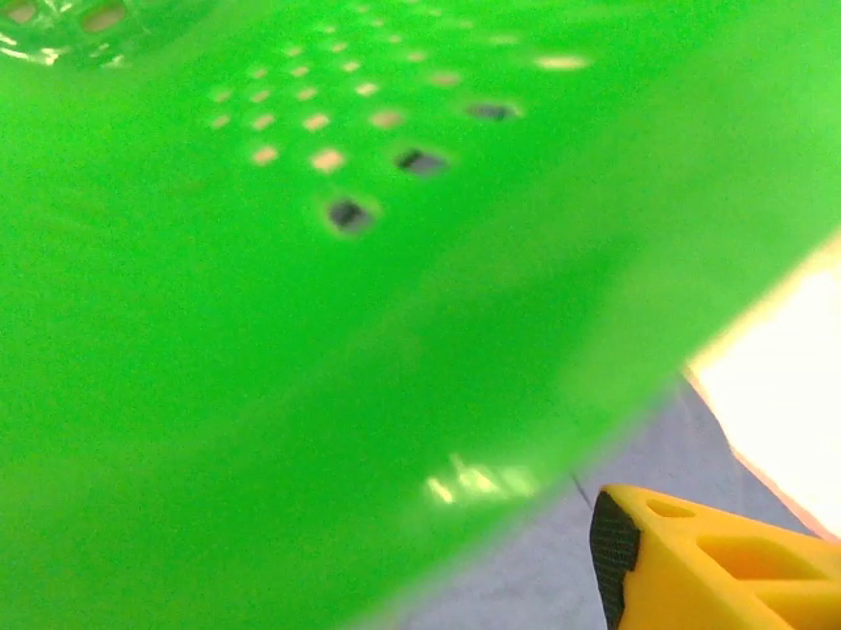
[INFO] vertical gripper jog to the green basket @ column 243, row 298 in wrist frame: up by 22 mm
[INFO] the green basket forward offset from the gripper tips along the approach axis: 43 mm
[INFO] the green basket left/right of gripper: left
